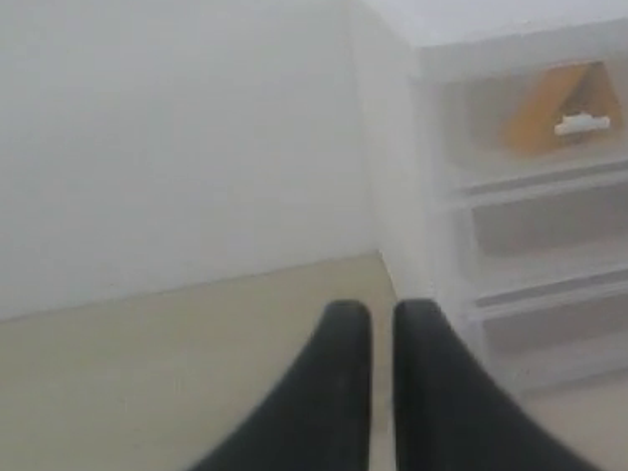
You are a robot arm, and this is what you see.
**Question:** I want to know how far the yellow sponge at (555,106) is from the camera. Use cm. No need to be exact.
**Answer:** About 45 centimetres

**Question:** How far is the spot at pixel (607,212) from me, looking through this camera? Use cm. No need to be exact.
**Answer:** About 48 centimetres

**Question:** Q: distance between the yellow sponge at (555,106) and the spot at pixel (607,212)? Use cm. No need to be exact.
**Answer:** About 8 centimetres

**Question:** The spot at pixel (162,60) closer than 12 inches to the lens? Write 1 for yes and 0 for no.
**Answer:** 0

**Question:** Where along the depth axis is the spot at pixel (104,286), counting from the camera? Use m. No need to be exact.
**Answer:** About 0.74 metres

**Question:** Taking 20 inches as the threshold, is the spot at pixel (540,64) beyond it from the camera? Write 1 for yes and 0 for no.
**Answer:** 0

